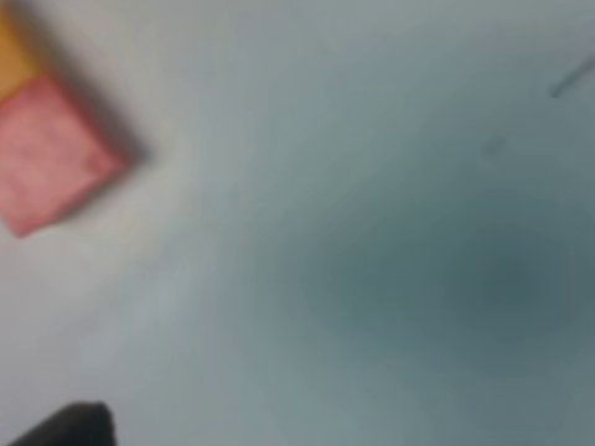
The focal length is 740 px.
Compute the depth of the red cube at (56, 156) in camera coordinates. Measure in mm. Return JSON.
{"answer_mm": 255}

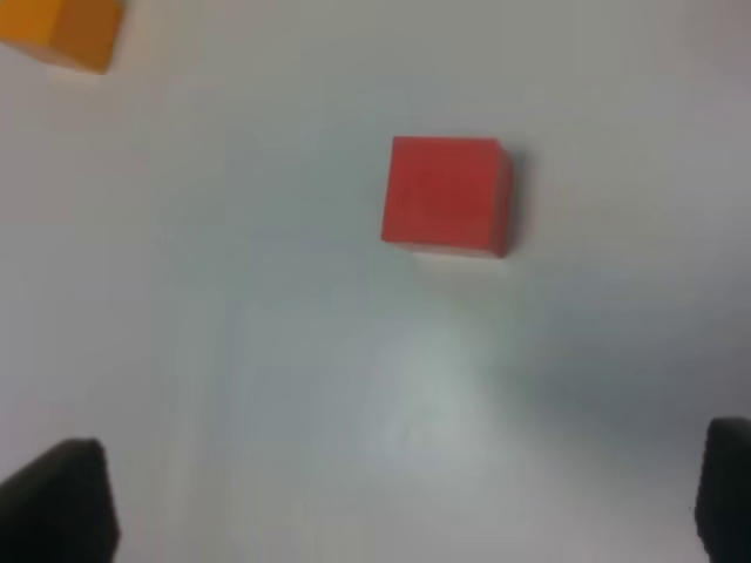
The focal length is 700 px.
Compute the depth of the loose red cube in camera coordinates. Measure in mm. Return JSON.
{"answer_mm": 259}

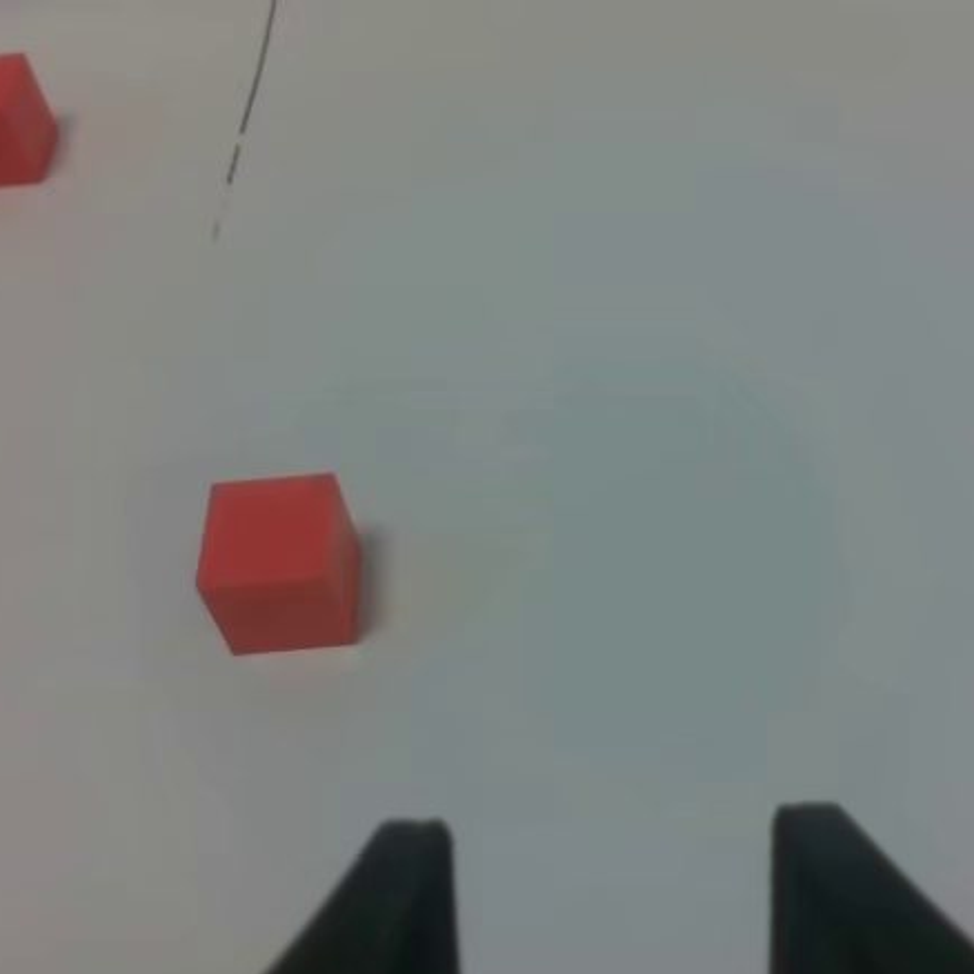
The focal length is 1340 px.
Compute the depth of the red cube in camera coordinates. Measure in mm. Return JSON.
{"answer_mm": 379}

